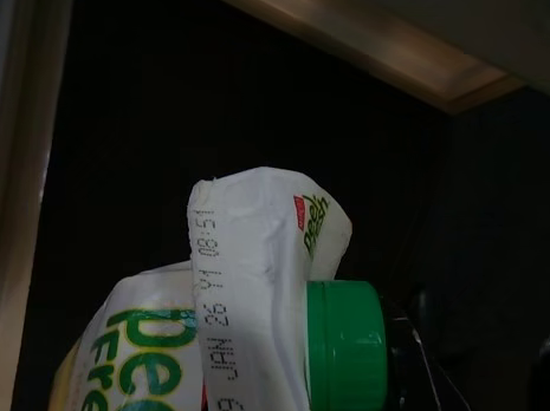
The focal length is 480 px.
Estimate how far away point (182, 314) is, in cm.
9.4
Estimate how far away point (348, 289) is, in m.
0.082
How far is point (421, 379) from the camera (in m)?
0.072
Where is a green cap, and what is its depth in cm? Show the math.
Location: (347, 377)
Endpoints: (309, 359), (386, 359)
Apparent size = 386 - 309 = 77 px
Real size ≈ 1.2 cm
Depth = focal length × real size / apparent size = 480 × 1.2 / 77 = 7.5 cm
